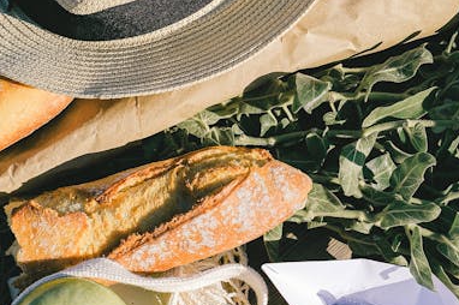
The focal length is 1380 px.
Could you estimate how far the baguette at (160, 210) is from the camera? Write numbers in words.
Nine hundred fifty-one millimetres.
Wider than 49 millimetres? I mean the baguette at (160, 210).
Yes.
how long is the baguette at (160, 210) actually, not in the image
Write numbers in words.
Two hundred three millimetres.
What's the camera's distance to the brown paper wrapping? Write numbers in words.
Nine hundred seventy millimetres.
